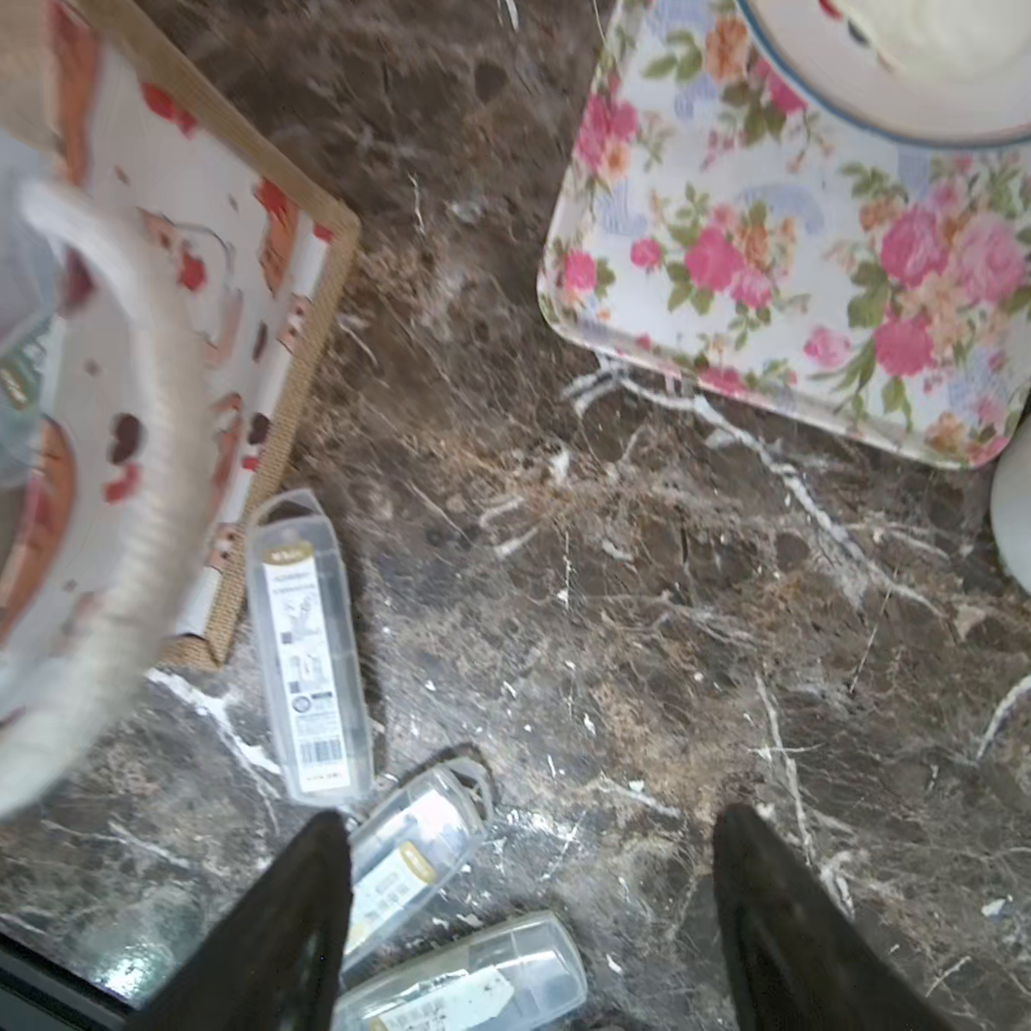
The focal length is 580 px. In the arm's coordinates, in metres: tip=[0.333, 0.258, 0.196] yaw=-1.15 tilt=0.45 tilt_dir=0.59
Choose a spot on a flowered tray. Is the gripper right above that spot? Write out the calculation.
Flowered tray: pixel (817, 266)
Going straight down, the gripper lands at: (563, 617)
Offset right in the picture ~ 0.112 m
Offset up in the picture ~ 0.153 m
Picture right, in the arm's axes = (cos(yaw), sin(yaw)) = (cos(-1.15), sin(-1.15)) = (0.408, -0.913)
Picture up, in the arm's axes = (-sin(yaw), cos(yaw)) = (0.913, 0.408)
Move = offset right * picture right + offset up * picture up = 0.112 * (0.408, -0.913) + 0.153 * (0.913, 0.408) = (0.185, -0.040) m
New position = tip + move = (0.333, 0.258) + (0.185, -0.040) = (0.518, 0.218) m
Distance to move = sqrt(0.185**2 + (-0.040)**2) = 0.189 m
Lined up (within 0.02 m)? 0.189 >= 0.02, so no
